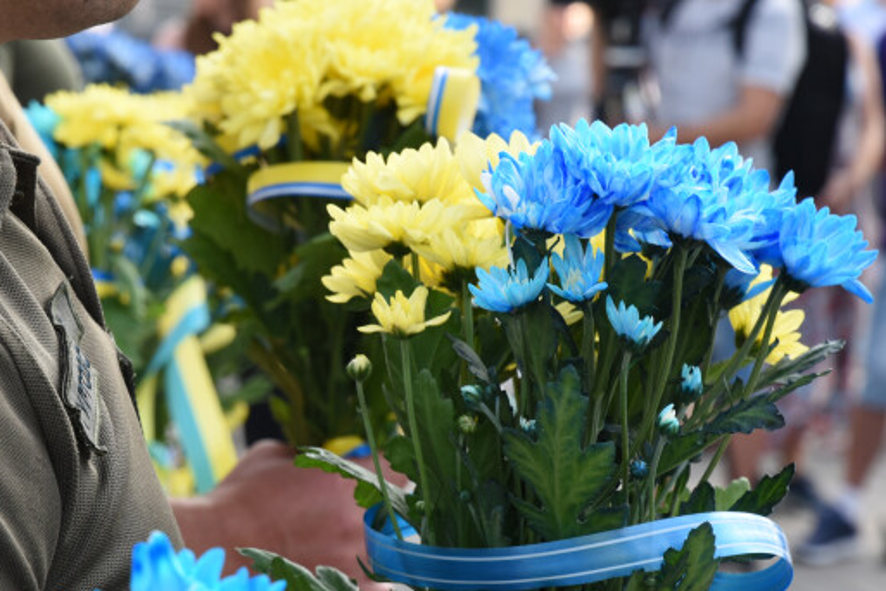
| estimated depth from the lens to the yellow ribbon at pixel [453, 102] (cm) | 148.3 |
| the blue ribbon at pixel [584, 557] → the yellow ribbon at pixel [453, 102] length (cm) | 55.4 |
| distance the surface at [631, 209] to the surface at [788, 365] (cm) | 11.8 |
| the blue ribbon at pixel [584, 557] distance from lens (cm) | 99.5 |
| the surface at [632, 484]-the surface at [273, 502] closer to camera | surface at [632, 484] |
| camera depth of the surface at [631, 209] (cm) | 100.5 |
